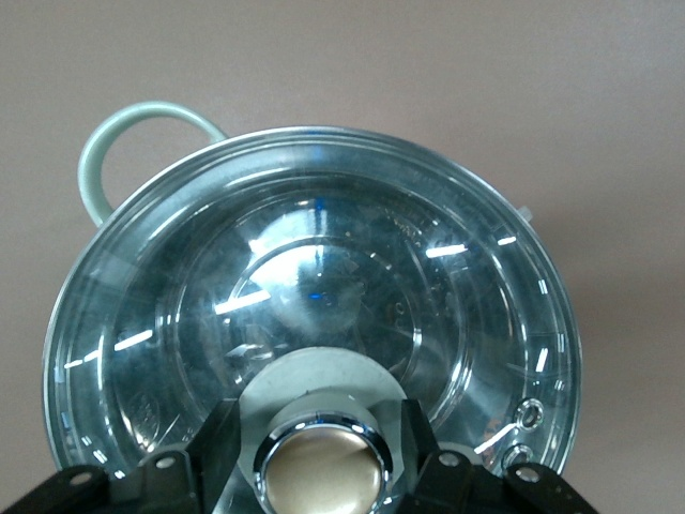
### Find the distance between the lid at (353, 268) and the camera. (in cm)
21.1

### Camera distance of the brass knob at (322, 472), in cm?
12.9

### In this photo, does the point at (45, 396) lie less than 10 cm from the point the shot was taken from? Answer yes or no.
No

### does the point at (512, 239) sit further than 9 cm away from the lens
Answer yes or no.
Yes

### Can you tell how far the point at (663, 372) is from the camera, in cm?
34.3

